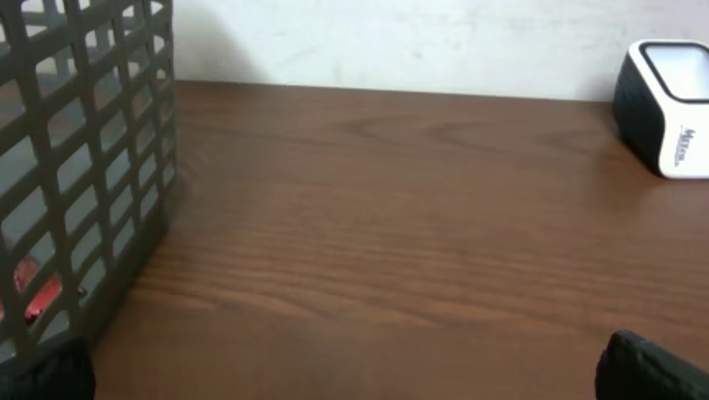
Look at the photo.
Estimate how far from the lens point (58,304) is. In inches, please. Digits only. 9.5
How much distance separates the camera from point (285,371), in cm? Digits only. 29.1
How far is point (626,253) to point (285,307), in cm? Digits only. 24.2
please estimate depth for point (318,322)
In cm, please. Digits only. 32.0
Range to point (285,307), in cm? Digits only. 32.9
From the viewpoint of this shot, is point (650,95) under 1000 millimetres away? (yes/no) yes
